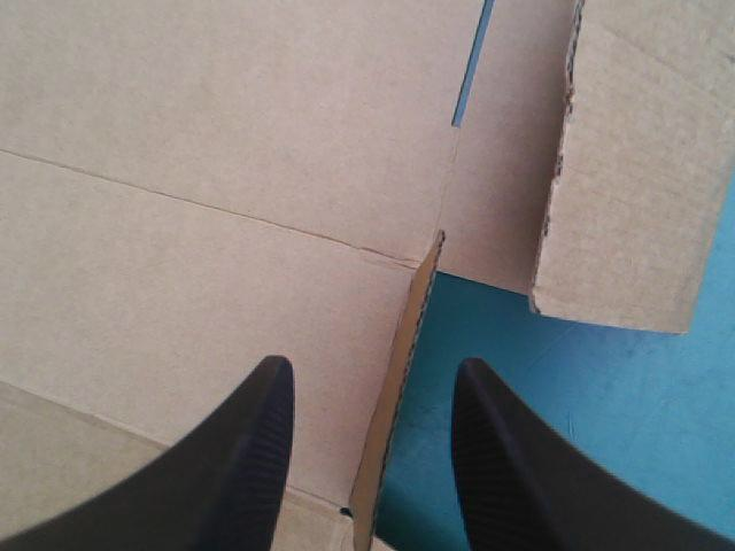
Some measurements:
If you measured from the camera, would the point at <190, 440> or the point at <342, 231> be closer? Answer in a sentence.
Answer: When the point at <190, 440> and the point at <342, 231> are compared by distance to the camera, the closer is the point at <190, 440>.
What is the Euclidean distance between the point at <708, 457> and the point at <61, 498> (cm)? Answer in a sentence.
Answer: The 3D distance between the point at <708, 457> and the point at <61, 498> comes to 27.8 centimeters.
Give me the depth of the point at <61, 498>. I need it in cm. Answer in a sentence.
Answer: In camera coordinates, the point at <61, 498> has a depth of 26.9 centimeters.
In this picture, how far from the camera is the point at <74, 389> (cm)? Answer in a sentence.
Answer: Along the camera's viewing axis, the point at <74, 389> is 27.0 centimeters out.
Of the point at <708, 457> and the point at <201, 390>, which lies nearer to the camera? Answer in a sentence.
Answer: Of the point at <708, 457> and the point at <201, 390>, the lower depth value goes to the point at <708, 457>.
